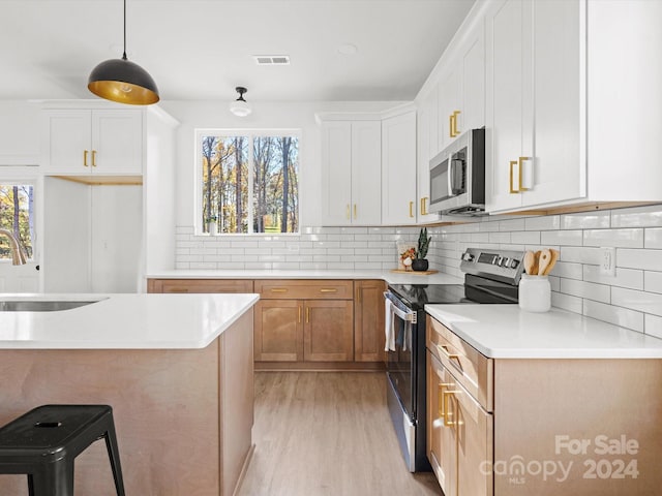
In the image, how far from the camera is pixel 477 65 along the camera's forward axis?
6.86 feet

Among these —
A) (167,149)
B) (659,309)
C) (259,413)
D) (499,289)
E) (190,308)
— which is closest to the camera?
(659,309)

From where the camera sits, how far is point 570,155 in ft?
4.25

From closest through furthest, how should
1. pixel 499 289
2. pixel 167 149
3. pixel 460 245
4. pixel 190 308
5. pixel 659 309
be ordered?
1. pixel 659 309
2. pixel 190 308
3. pixel 499 289
4. pixel 460 245
5. pixel 167 149

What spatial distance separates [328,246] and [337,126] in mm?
1220

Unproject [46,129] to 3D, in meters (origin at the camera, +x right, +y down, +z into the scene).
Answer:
(-2.54, -1.06, 3.58)

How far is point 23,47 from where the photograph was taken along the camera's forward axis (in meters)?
3.04

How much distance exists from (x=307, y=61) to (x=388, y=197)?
54.1 inches

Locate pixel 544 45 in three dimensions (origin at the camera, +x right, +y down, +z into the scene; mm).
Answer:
(763, -722, 1436)

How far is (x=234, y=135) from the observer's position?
14.0 feet

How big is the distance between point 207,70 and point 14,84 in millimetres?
1910

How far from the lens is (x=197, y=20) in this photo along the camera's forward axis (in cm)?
266

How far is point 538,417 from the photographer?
1.22 m

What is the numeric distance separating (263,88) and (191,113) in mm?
919

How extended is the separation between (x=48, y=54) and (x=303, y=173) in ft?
7.65

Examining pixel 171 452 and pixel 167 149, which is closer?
pixel 171 452

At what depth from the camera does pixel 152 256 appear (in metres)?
3.70

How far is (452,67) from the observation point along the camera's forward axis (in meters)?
2.52

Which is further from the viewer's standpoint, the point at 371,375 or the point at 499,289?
the point at 371,375

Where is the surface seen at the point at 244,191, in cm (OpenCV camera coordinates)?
(-93, -61, 435)

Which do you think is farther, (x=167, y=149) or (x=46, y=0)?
(x=167, y=149)

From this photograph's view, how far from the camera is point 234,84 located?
374cm

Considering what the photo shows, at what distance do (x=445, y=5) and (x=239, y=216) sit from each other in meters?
2.77
